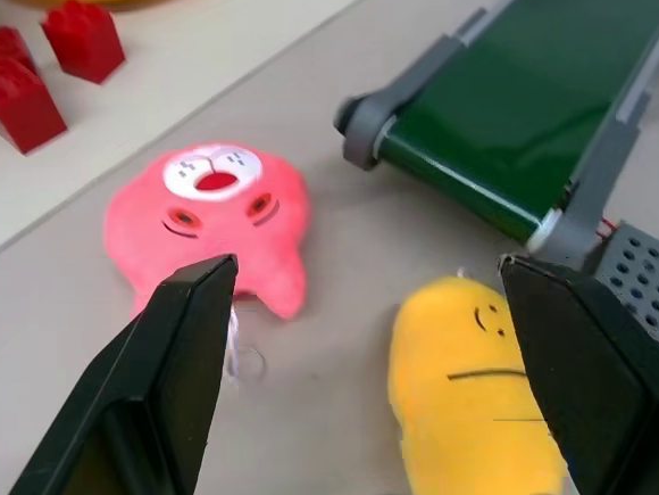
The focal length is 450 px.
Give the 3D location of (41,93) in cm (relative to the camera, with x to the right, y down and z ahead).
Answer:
(-16.2, -8.7, 24.8)

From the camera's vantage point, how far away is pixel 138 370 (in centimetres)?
6.3

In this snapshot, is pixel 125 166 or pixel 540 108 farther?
pixel 125 166

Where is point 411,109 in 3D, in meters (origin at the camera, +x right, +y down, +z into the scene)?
(0.037, -0.062, 0.201)

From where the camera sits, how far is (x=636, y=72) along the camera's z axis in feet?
0.747

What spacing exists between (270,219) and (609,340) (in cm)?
14.3

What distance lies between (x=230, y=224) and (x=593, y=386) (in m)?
0.144

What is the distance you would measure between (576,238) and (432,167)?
64mm

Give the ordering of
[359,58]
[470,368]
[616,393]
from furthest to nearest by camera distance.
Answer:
1. [359,58]
2. [470,368]
3. [616,393]

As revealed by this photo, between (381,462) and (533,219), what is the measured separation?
0.116m

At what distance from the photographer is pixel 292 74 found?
1.013ft

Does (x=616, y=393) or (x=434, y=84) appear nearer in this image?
(x=616, y=393)

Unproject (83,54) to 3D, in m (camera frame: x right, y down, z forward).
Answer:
(-0.156, -0.123, 0.278)

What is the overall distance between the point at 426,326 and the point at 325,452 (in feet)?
0.220

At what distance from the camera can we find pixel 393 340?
181mm

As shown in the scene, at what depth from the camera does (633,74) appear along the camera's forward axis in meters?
0.226

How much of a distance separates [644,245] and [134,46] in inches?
13.34

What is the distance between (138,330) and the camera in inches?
2.71

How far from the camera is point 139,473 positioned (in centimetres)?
6.2

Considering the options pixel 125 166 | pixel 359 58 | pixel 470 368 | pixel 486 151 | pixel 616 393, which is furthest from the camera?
pixel 359 58

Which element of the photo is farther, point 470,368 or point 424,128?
point 424,128

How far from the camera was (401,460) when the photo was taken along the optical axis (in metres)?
0.182

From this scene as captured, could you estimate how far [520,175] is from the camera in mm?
186
